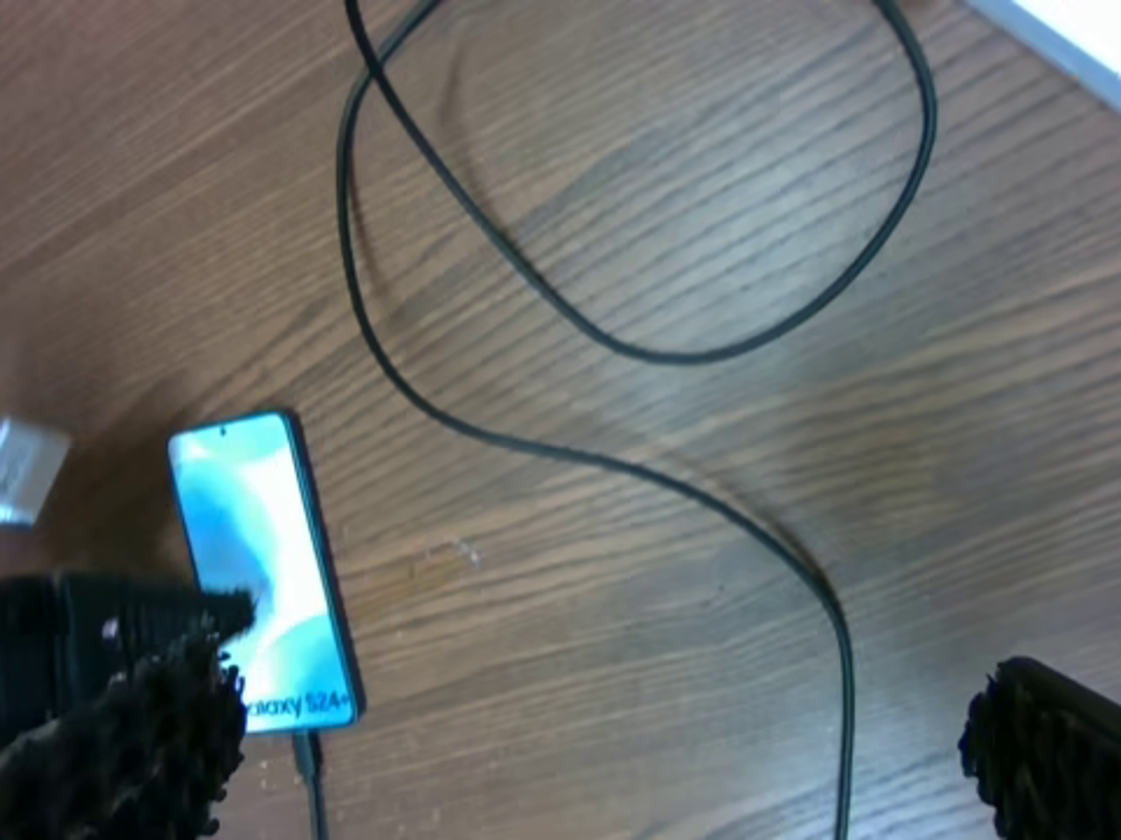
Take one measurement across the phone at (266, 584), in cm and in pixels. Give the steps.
True span: about 15.7 cm
Endpoints: (228, 420), (301, 728)
Span in pixels = sqrt((301 - 228)^2 + (728 - 420)^2) = 317 px
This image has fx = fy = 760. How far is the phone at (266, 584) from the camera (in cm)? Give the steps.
Depth = focal length * true span / span in pixels = 760 * 15.7 / 317 = 37.6 cm
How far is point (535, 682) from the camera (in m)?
0.351
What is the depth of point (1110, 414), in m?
0.284
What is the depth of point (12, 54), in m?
0.385
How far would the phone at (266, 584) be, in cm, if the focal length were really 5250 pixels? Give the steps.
Depth = focal length * true span / span in pixels = 5250 * 15.7 / 317 = 260.0 cm
